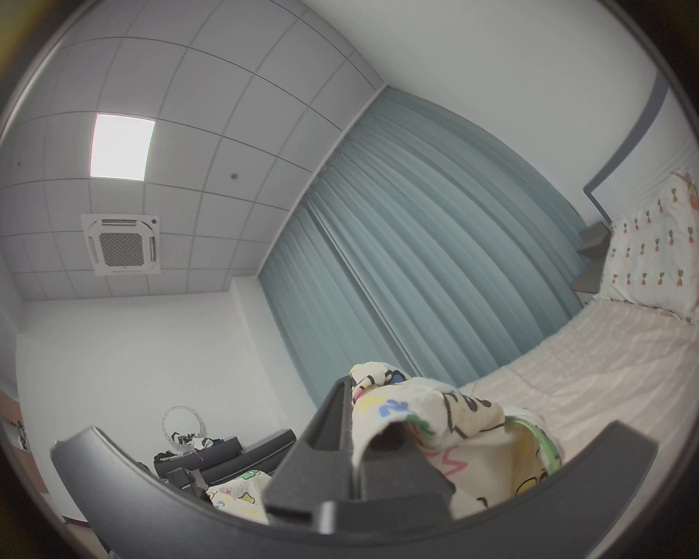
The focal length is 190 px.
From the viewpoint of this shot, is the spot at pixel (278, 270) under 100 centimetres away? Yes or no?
no
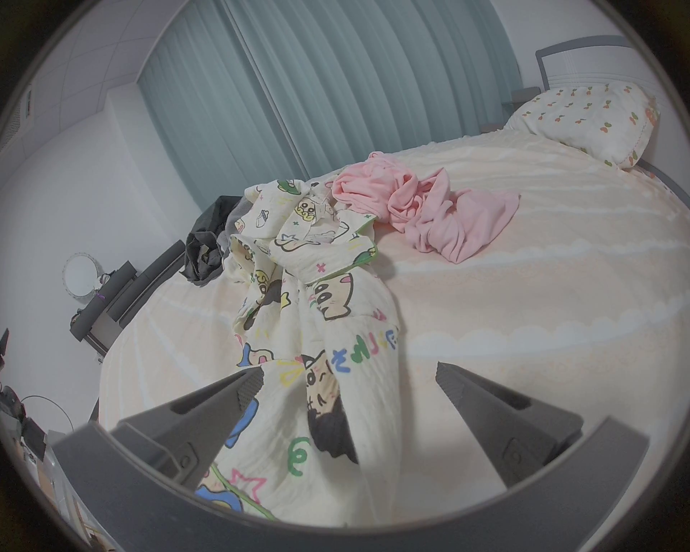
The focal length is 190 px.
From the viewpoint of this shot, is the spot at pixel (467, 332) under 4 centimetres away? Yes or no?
no
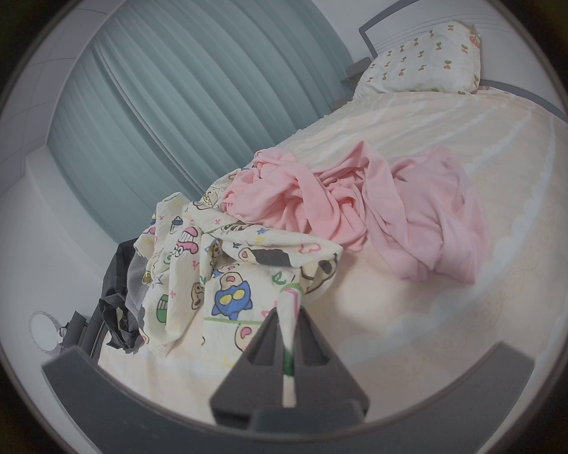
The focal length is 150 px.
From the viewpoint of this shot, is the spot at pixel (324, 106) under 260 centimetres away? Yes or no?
yes
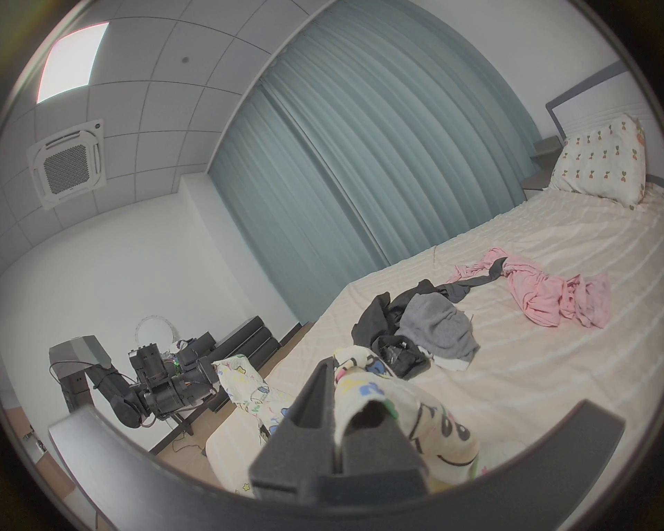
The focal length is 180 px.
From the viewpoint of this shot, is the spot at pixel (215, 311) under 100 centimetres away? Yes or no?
no
